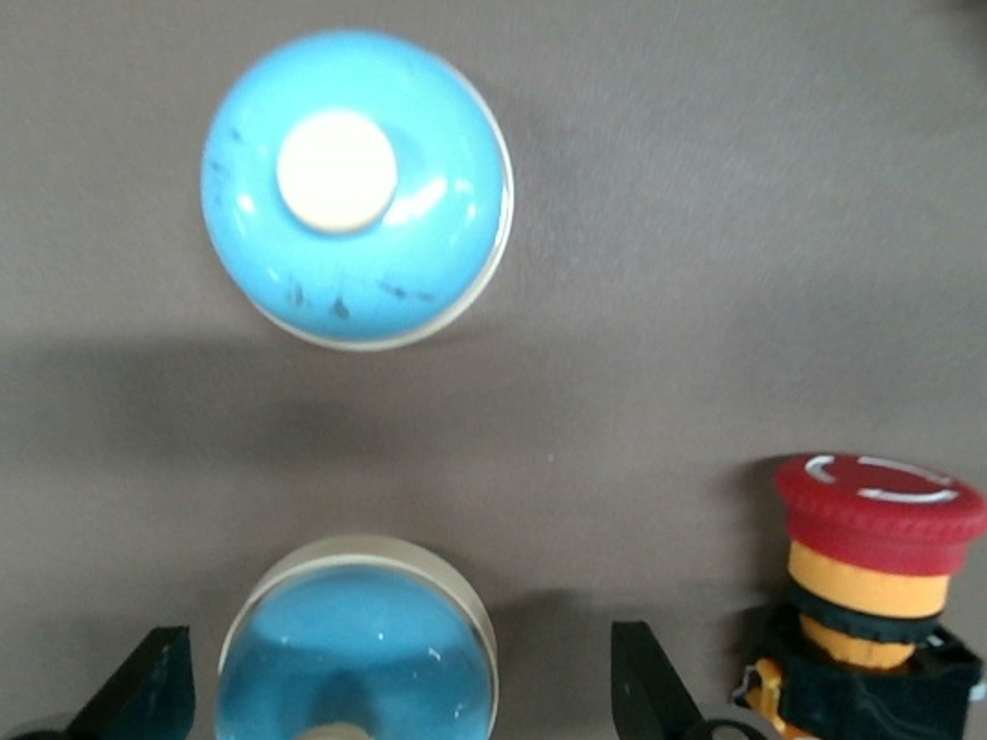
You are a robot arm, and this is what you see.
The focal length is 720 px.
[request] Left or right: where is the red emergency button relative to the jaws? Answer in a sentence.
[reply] To grasp the red emergency button, the jaws have to slide right.
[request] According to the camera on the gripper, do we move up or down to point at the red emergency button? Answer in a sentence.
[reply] Going by the hand-eye camera, the hand must shift toward the red emergency button up.
